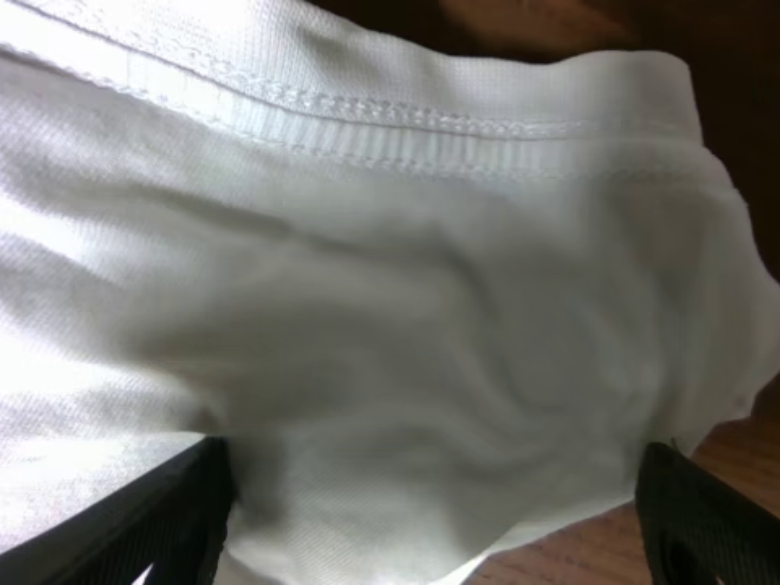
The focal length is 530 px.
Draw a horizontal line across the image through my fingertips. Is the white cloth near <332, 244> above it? yes
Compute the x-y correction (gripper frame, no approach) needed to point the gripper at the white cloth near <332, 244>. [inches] left by 0.7 in and up by 1.5 in
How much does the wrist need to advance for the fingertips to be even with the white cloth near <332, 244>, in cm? 1.8 cm
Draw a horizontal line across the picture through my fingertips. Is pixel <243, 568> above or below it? below
